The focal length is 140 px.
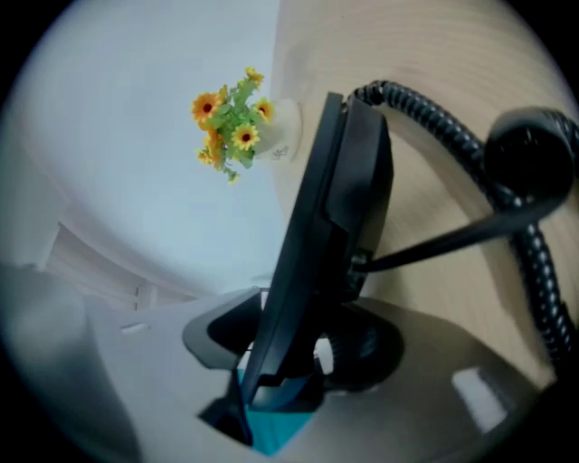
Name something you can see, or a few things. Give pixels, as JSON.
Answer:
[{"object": "handset", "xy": [533, 166]}]

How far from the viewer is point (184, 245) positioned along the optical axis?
100.0 centimetres

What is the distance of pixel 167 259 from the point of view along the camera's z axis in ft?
3.486

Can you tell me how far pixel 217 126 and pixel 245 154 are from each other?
0.059m

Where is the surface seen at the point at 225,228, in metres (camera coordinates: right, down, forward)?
(-0.498, 0.005, 0.984)

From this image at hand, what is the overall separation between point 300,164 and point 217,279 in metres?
1.627

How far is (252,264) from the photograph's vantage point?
1347 millimetres

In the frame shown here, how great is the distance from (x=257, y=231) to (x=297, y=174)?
88.0cm

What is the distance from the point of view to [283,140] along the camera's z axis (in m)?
0.196

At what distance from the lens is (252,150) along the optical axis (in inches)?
7.89

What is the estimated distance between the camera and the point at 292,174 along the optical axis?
29.1cm

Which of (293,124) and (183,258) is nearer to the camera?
(293,124)

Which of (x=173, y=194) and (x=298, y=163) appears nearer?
(x=298, y=163)

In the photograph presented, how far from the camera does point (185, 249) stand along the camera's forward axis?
1030mm

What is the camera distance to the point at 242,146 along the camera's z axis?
0.509 ft

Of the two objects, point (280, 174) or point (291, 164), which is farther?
point (280, 174)

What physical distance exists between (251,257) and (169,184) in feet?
2.942

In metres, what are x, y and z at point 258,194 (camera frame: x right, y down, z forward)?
(-0.216, -0.218, 0.877)
